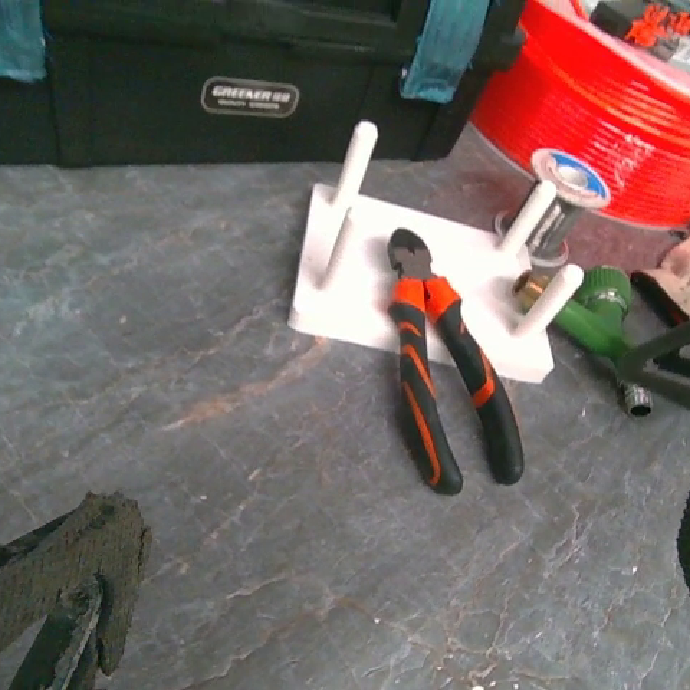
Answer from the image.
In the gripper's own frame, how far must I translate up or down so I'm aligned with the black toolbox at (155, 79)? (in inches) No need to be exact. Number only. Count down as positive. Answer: -3
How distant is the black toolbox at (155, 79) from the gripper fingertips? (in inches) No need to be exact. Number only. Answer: 12
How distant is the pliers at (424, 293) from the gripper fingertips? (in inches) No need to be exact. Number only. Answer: 10
